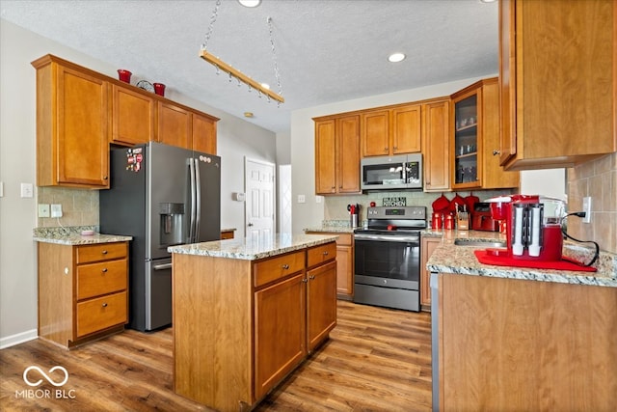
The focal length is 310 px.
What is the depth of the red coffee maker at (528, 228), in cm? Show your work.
Edges: (492, 214), (566, 214)
Actual size ≈ 32.2 cm
Apparent size = 566 - 492 = 74 px
Depth = focal length · actual size / apparent size = 310 · 32.2 / 74 = 134.9 cm
